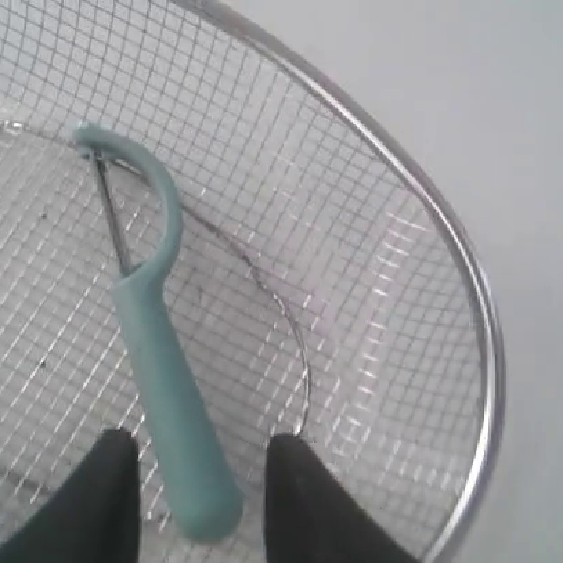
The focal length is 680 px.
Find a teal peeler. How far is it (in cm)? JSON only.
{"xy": [162, 374], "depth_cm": 24.0}
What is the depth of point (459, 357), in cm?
24.7
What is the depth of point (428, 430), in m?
0.259
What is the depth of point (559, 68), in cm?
30.5
